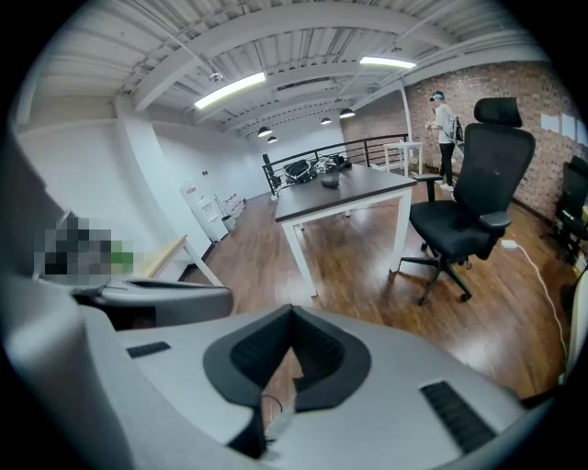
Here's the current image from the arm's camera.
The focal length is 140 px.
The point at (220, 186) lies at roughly 133 inches from the camera.
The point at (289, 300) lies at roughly 43 inches from the camera.
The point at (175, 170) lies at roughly 78 inches from the camera.
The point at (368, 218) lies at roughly 72 inches from the camera.
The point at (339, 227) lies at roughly 74 inches from the camera.
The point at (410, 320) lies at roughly 26 inches from the camera.
